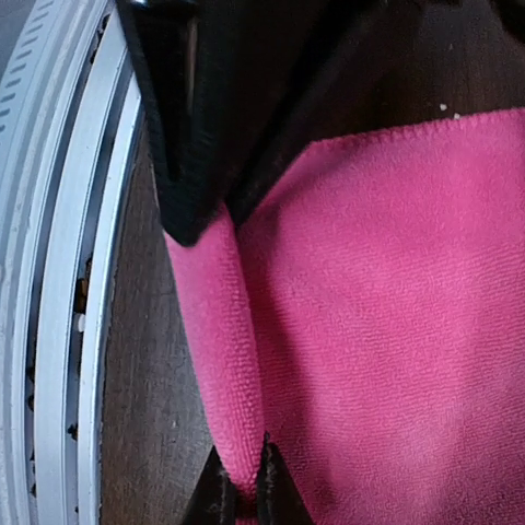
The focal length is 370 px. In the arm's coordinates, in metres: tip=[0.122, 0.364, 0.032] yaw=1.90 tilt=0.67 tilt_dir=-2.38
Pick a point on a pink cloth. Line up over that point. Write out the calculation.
Pink cloth: at (389, 317)
Going straight down, the gripper lands at: (261, 443)
Gap right in the picture: about 0.039 m
Gap up in the picture: about 0.039 m
Picture right, in the arm's axes = (cos(yaw), sin(yaw)) = (cos(1.90), sin(1.90)) = (-0.323, 0.946)
Picture up, in the arm's axes = (-sin(yaw), cos(yaw)) = (-0.946, -0.323)
Move = gap right * picture right + gap up * picture up = 0.039 * (-0.323, 0.946) + 0.039 * (-0.946, -0.323) = (-0.049, 0.024) m
New position = tip + move = (0.122, 0.364) + (-0.049, 0.024) = (0.073, 0.388) m
Length of the move = sqrt((-0.049)^2 + 0.024^2) = 0.055 m
Already lined up (within 0.02 m)? 0.055 >= 0.02, so no
